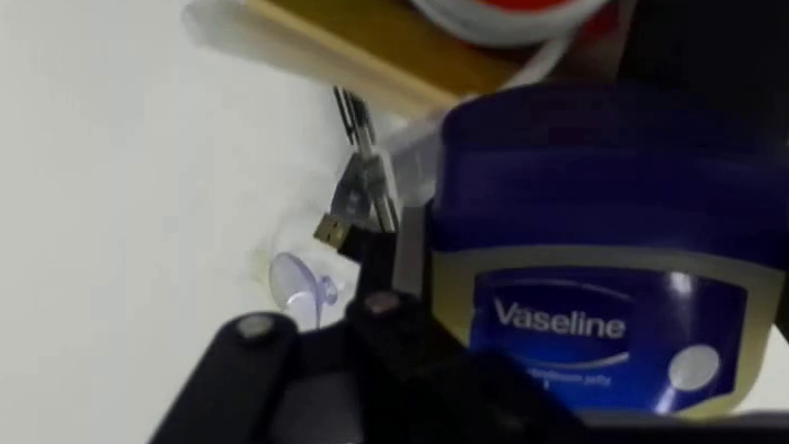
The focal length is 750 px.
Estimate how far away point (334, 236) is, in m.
0.322
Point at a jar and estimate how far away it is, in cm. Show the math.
Location: (620, 243)
Edge pixels: (429, 220), (782, 278)
Apparent span = sqrt((782 - 429)**2 + (278 - 220)**2) = 358 px
Actual span ~ 7.0 cm
Distance from the camera = focal length * actual span / apparent span = 750 * 7.0 / 358 = 14.7 cm
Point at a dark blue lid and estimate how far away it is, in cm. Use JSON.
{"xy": [614, 180], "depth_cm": 14.0}
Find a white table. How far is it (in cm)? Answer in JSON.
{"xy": [33, 144], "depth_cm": 31.6}
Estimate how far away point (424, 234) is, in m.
0.147
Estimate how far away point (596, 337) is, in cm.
14.4
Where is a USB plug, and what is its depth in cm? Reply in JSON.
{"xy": [331, 232], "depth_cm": 32.1}
